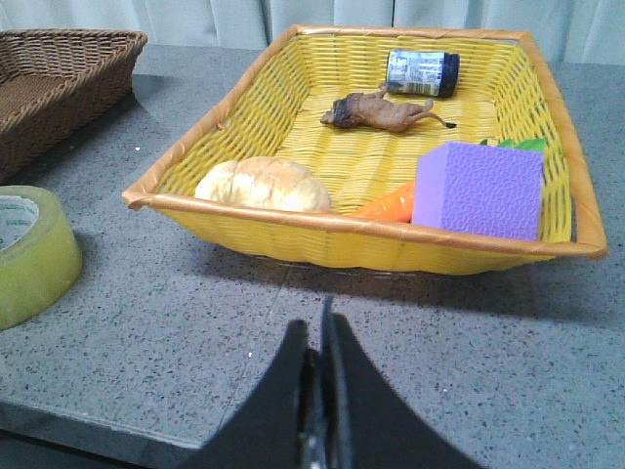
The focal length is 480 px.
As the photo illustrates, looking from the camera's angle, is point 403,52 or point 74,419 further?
point 403,52

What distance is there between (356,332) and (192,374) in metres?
0.103

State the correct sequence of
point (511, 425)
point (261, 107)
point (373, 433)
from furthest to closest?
point (261, 107)
point (511, 425)
point (373, 433)

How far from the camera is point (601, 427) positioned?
25.0cm

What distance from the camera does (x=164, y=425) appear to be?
0.262 metres

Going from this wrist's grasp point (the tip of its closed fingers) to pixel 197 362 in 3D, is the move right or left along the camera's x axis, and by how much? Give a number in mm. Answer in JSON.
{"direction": "left", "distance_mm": 71}

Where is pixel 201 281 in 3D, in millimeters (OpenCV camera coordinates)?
(-78, 43, 349)

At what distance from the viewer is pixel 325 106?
559 mm

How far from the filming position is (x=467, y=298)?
0.325m

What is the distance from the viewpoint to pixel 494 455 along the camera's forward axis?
0.791ft

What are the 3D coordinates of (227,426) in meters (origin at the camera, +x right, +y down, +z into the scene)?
(-0.012, 0.030, 0.072)

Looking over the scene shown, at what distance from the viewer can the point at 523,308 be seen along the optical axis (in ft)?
1.040

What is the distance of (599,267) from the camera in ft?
1.130

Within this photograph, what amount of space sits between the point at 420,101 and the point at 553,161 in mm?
229

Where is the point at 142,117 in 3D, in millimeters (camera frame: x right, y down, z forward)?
(-201, -127, 580)

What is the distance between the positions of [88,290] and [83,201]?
125mm

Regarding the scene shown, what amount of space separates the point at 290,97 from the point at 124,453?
393 mm

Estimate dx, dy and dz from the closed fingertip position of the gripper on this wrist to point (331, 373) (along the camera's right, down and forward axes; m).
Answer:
(0.001, -0.004, -0.028)

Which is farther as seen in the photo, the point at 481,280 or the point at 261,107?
the point at 261,107

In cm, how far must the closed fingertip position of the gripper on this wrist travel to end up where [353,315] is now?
20.5

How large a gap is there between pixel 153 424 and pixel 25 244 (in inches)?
5.88

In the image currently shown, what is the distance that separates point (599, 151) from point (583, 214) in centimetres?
23.5

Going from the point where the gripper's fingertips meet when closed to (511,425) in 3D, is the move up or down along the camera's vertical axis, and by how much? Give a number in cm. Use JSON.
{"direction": "down", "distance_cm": 7.4}

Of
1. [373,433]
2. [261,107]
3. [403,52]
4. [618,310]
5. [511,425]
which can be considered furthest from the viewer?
[403,52]

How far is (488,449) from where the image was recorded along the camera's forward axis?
243 millimetres

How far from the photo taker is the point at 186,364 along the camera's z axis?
29.2 centimetres

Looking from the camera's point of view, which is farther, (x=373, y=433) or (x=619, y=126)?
(x=619, y=126)
